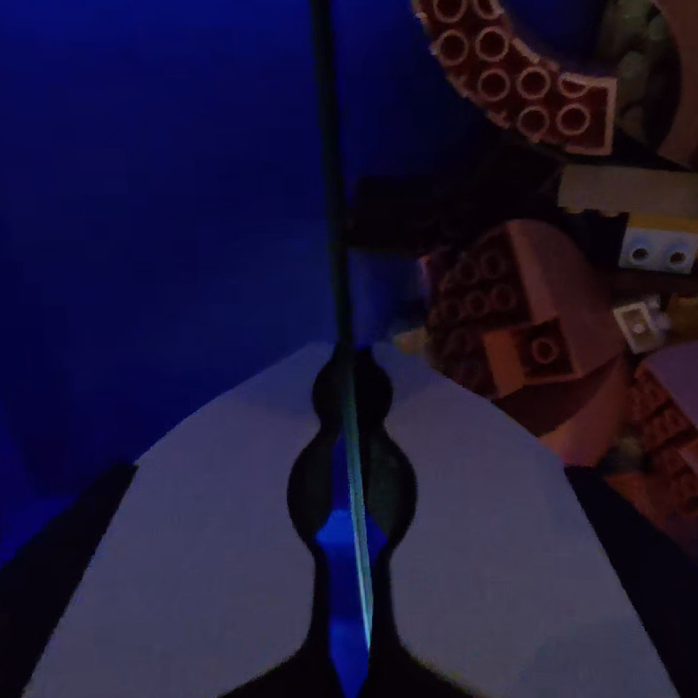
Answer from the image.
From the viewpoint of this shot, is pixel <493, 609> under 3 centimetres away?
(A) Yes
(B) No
(B) No
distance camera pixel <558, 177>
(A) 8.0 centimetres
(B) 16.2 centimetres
(B) 16.2 centimetres
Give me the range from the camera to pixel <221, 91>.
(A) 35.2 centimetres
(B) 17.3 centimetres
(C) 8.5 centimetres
(B) 17.3 centimetres
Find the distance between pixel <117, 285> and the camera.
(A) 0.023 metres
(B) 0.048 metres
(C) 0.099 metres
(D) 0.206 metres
(D) 0.206 metres
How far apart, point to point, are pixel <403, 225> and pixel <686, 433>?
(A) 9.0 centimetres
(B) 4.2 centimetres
(A) 9.0 centimetres
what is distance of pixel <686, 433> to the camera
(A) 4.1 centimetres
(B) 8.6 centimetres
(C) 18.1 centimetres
(C) 18.1 centimetres
